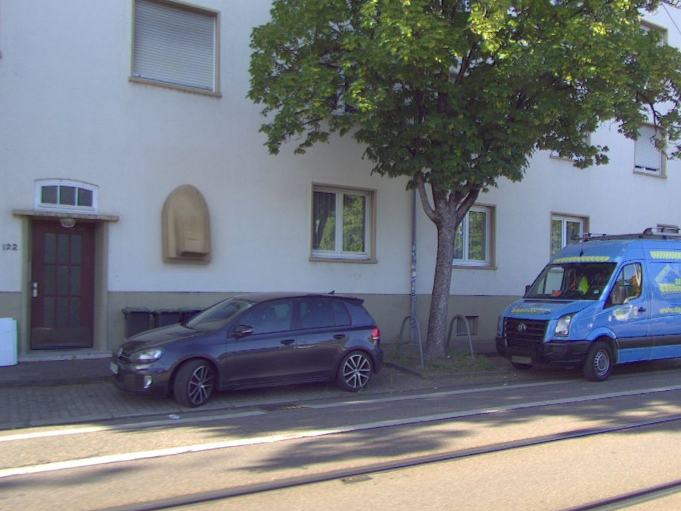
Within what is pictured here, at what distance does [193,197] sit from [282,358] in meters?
5.34

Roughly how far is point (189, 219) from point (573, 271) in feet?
27.1

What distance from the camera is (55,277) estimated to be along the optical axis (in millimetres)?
10989

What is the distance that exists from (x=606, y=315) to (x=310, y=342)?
5.58m

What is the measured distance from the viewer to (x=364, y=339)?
30.5 ft

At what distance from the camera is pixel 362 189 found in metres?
14.0

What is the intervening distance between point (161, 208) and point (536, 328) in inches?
301

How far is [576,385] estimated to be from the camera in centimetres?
937

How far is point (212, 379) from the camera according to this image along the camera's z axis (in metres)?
8.08

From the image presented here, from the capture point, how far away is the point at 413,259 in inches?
575

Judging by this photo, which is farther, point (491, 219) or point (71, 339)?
point (491, 219)

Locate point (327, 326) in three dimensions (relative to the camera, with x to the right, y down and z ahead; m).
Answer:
(-0.21, 1.04, 8.91)

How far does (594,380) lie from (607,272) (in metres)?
1.97

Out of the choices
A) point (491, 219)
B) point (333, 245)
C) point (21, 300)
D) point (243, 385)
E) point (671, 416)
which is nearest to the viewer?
point (671, 416)

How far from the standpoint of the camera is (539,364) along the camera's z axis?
1220cm

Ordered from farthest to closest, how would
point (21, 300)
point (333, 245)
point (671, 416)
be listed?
point (333, 245), point (21, 300), point (671, 416)

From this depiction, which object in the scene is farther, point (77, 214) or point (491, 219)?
point (491, 219)

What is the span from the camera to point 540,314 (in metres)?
10.5

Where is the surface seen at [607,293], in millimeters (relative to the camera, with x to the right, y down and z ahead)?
(4798, 653, 10608)

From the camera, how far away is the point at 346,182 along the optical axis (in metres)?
13.7

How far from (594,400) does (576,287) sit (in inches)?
181

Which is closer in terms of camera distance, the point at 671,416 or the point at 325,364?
the point at 671,416

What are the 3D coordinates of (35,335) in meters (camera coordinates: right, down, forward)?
(-5.63, 1.42, 10.76)
